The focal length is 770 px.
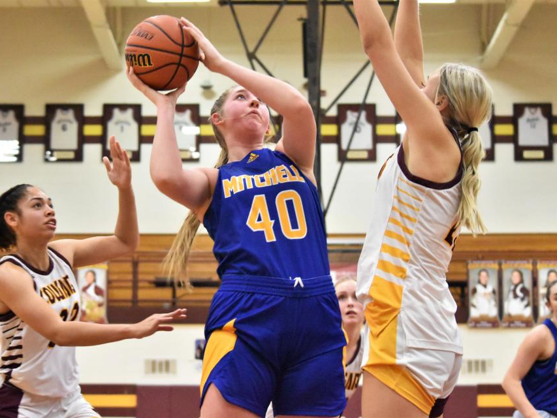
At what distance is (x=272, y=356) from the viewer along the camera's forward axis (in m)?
2.65

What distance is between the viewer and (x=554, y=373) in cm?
524

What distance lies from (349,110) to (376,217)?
10.8 m

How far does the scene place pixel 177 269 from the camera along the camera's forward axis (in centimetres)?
307

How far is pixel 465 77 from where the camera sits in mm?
2633

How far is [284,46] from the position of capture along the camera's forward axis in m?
13.5

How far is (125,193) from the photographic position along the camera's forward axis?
12.5ft

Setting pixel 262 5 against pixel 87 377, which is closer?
pixel 87 377

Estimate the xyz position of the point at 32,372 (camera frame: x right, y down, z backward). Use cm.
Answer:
(-115, 77, -359)

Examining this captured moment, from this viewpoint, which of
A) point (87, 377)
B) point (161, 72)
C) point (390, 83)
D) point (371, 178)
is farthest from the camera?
point (371, 178)

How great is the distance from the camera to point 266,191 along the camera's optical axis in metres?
2.84

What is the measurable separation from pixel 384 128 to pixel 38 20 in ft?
20.9

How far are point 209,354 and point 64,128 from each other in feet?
37.0

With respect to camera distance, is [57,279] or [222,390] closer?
[222,390]

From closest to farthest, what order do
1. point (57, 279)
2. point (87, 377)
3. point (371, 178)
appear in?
point (57, 279) < point (87, 377) < point (371, 178)

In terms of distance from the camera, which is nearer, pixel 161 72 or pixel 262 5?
pixel 161 72

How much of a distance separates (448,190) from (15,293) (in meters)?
2.02

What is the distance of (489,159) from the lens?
43.5 ft

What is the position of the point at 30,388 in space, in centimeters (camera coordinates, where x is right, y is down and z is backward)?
(-117, 84, -359)

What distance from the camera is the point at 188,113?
13317mm

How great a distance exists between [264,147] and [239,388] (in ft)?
3.39

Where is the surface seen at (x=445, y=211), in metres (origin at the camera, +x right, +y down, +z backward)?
(0.57, 0.01, -2.63)

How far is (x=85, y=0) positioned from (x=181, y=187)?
10333 mm
